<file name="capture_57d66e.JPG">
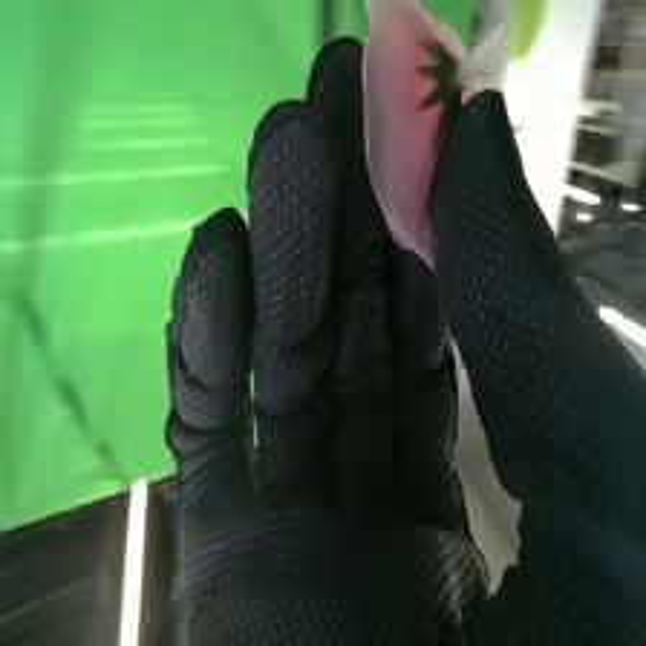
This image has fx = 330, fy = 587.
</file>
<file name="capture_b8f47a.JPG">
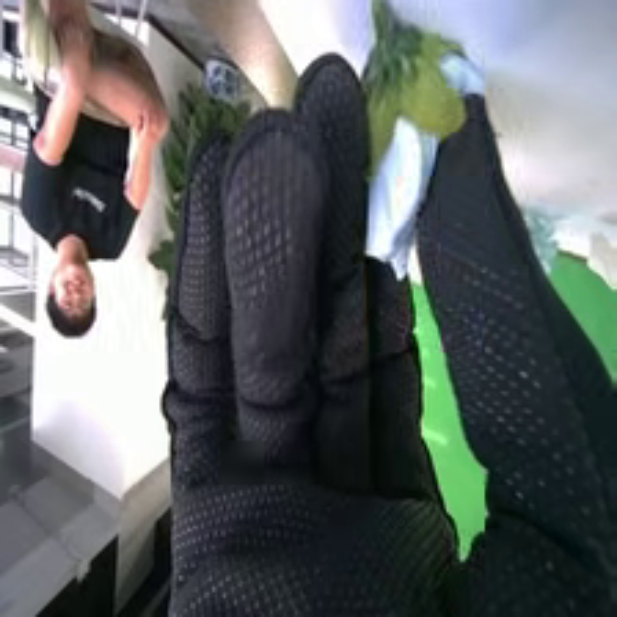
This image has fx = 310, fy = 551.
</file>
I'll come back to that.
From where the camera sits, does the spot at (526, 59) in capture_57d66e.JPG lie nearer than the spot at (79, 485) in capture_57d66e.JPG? No.
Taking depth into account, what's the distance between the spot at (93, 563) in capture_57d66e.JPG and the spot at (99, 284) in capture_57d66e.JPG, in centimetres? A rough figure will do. Approximately 144cm.
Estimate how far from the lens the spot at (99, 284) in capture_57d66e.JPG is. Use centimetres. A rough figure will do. Approximately 103cm.
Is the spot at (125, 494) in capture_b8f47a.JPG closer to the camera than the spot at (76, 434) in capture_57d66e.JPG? No.
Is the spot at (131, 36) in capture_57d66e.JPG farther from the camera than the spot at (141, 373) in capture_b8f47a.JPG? No.
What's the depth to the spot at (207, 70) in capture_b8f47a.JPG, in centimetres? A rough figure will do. Approximately 303cm.
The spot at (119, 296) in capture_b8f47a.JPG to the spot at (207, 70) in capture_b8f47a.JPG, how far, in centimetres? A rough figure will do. Approximately 145cm.
